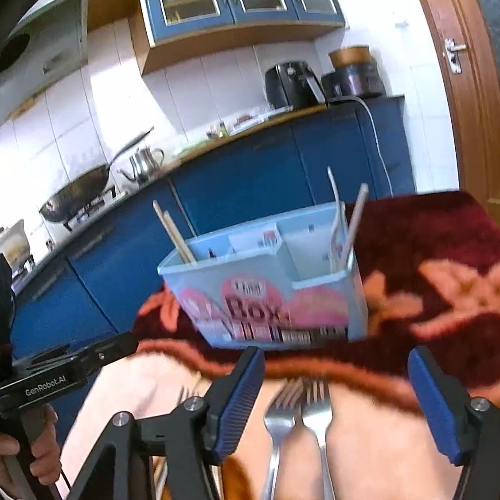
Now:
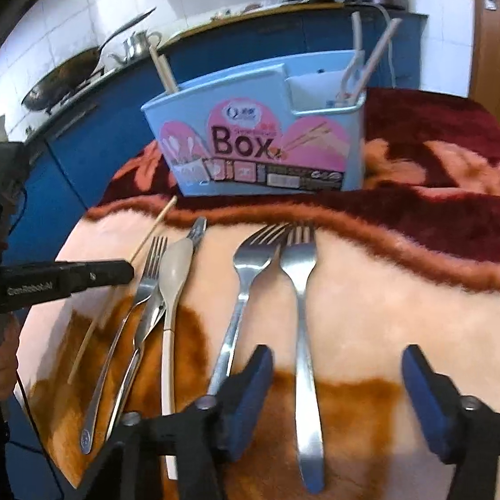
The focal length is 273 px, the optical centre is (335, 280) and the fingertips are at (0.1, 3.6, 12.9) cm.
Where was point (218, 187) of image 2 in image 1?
[240, 342]
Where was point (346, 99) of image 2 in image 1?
[339, 254]
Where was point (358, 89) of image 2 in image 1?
[348, 244]
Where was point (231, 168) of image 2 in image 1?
[249, 329]
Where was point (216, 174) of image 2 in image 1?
[237, 333]
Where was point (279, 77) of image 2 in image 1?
[275, 258]
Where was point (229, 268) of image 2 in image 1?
[261, 427]
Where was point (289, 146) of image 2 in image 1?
[295, 312]
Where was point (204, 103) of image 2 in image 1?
[215, 276]
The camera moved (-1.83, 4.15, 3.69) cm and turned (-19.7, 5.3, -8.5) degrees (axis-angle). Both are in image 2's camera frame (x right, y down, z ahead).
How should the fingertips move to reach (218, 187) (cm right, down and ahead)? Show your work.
Match in image 1: (240, 342)
Lens distortion: too large to triangulate
Estimated depth ≈ 22.1 cm
Right of the camera ≈ -10.6 cm
Down from the camera ≈ -8.5 cm
From the fingertips = (right, down, depth) - fingertips = (-10.6, -8.5, 22.1) - (0.1, 3.6, 12.9) = (-10.7, -12.1, 9.2) cm
Between the fingers? no
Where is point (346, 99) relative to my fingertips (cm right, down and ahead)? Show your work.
Match in image 1: (339, 254)
Lens distortion: too large to triangulate
Estimated depth ≈ 19.1 cm
Right of the camera ≈ 0.9 cm
Down from the camera ≈ -15.1 cm
From the fingertips = (right, down, depth) - fingertips = (0.9, -15.1, 19.1) - (0.1, 3.6, 12.9) = (0.8, -18.7, 6.2) cm
Between the fingers? no
